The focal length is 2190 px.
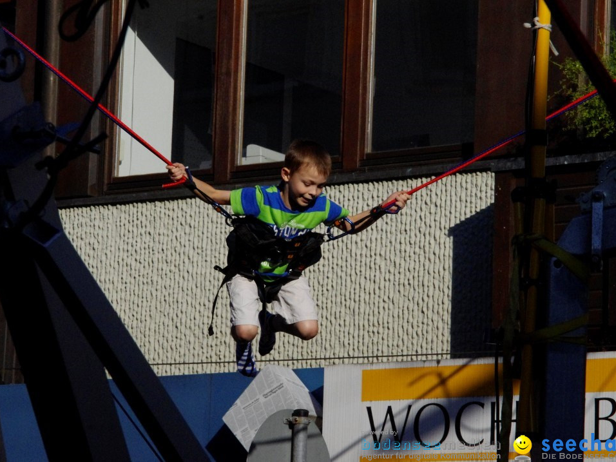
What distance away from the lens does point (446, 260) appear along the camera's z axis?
16684mm

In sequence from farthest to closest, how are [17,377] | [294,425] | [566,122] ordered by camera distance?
[17,377] → [566,122] → [294,425]

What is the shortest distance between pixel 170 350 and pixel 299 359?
5.33 feet

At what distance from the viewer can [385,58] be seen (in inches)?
711

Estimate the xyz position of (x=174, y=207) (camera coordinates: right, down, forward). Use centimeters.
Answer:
(-118, -21, 1941)

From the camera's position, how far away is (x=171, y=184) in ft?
39.4

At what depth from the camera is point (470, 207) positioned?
1667 cm

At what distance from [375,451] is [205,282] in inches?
186

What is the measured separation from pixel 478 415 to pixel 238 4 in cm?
675

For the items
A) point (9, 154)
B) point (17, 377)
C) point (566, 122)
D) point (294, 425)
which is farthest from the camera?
point (17, 377)

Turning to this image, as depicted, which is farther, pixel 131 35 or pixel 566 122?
pixel 131 35

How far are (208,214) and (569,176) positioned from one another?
4241 millimetres

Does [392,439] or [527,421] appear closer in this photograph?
[527,421]

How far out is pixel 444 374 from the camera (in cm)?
1400

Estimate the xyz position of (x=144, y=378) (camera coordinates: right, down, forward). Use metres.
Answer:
(-0.53, 0.48, 7.14)

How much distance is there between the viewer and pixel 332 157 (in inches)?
715

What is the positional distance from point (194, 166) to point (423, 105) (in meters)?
2.98

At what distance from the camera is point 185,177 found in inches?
472

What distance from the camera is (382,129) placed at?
58.8 feet

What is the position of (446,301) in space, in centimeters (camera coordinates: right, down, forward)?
(105, 54, 1656)

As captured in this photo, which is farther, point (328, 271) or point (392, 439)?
point (328, 271)

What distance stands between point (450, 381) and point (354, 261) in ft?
12.0

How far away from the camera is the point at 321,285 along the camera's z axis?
17718 millimetres
